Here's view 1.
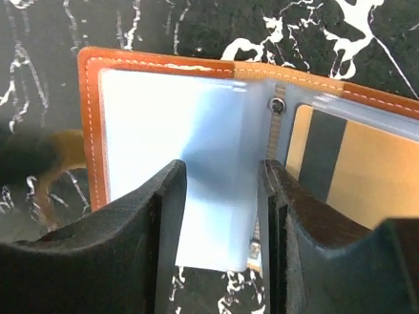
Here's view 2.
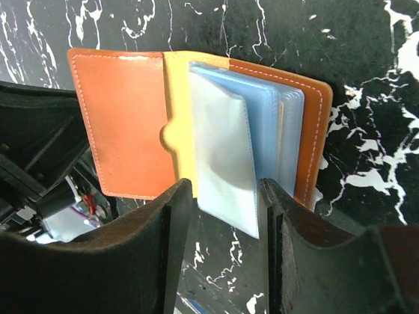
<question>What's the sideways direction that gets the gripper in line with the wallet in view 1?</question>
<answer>Right</answer>
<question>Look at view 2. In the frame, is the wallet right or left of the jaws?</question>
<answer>Left</answer>
